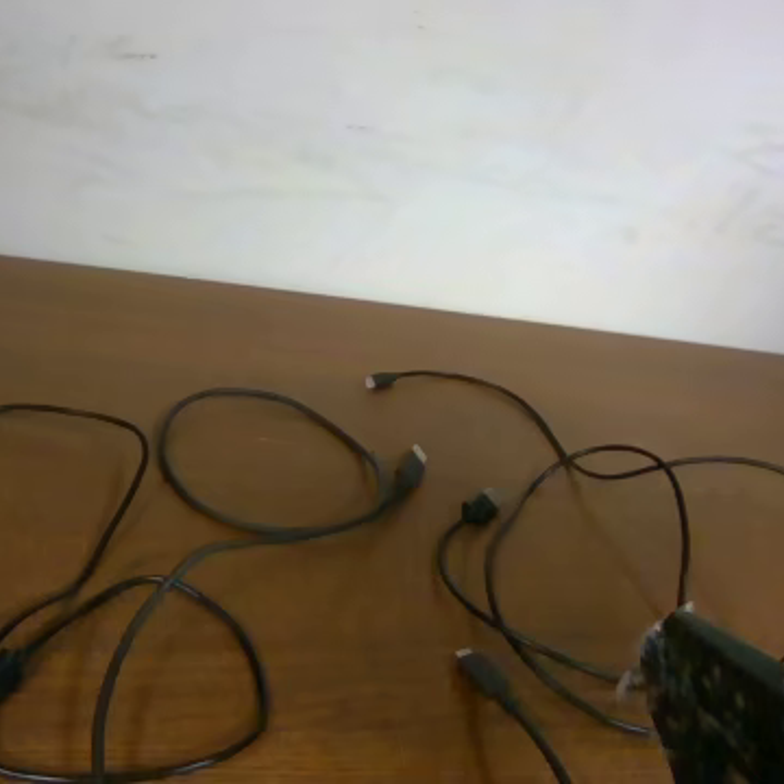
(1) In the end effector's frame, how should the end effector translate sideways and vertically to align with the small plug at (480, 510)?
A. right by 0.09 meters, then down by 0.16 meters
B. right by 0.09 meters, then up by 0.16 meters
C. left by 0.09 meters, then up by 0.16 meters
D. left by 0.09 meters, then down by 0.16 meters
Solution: A.
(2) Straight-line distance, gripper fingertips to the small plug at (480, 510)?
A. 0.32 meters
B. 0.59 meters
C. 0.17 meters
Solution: A.
